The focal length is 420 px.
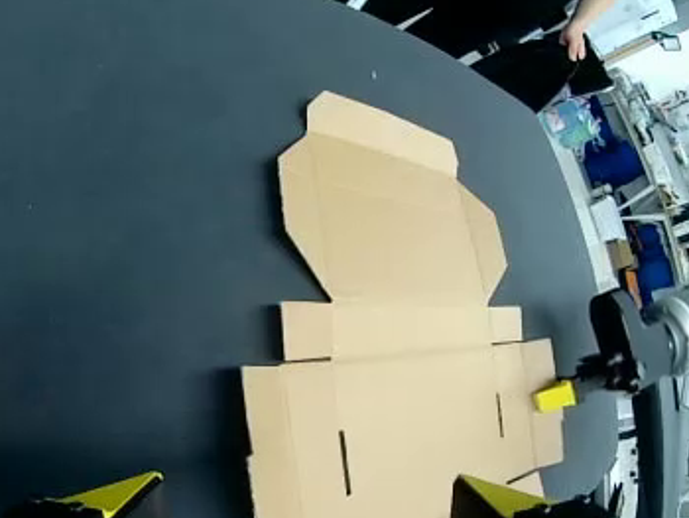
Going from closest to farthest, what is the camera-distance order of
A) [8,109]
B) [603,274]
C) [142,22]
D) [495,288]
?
[8,109], [142,22], [495,288], [603,274]

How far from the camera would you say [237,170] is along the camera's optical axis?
10.58 inches

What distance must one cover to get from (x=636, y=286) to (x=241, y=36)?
4413 millimetres

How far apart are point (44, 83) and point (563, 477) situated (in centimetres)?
65.8

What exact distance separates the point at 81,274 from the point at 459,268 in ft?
1.026

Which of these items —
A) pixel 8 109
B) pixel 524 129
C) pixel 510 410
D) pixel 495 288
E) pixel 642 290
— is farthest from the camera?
pixel 642 290

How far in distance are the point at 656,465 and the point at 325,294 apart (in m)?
1.346

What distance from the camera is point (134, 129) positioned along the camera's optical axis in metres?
0.233

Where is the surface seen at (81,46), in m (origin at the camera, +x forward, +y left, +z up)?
(0.225, 0.178, 0.163)

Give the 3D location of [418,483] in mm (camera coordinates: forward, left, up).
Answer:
(275, -59, -165)

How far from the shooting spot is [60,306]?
175 mm

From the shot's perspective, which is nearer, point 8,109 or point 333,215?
point 8,109

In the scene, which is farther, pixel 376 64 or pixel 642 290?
pixel 642 290

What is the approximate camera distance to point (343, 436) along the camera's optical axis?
0.816ft

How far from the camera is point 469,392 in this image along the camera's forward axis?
0.339m

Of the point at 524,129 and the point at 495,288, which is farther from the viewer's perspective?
the point at 524,129

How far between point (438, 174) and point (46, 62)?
360 millimetres

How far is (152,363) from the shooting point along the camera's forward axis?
0.195m

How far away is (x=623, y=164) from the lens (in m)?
3.458

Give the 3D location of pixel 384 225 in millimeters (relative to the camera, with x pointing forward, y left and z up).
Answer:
(337, -33, 28)

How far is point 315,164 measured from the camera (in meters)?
0.312

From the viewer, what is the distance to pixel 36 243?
0.176 metres

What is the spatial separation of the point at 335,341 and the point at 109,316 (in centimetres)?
14.3
